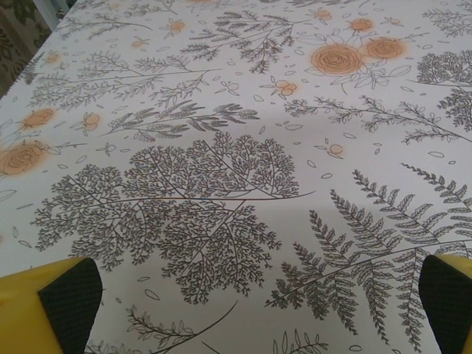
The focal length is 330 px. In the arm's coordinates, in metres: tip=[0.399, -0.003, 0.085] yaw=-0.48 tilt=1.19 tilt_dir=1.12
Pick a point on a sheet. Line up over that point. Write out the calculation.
Sheet: at (260, 151)
Where the gripper would land: (270, 333)
Error right in the picture ~ -0.003 m
Error up in the picture ~ 0.105 m
Picture right, in the arm's axes = (cos(yaw), sin(yaw)) = (cos(-0.48), sin(-0.48)) = (0.887, -0.462)
Picture up, in the arm's axes = (-sin(yaw), cos(yaw)) = (0.462, 0.887)
Move = error right * picture right + error up * picture up = -0.003 * (0.887, -0.462) + 0.105 * (0.462, 0.887) = (0.046, 0.095) m
Target = tip + move = (0.399, -0.003) + (0.046, 0.095) = (0.445, 0.092) m
Distance to move = sqrt(0.046**2 + 0.095**2) = 0.106 m
Lined up before moving (within 0.02 m)? 0.106 >= 0.02, so no
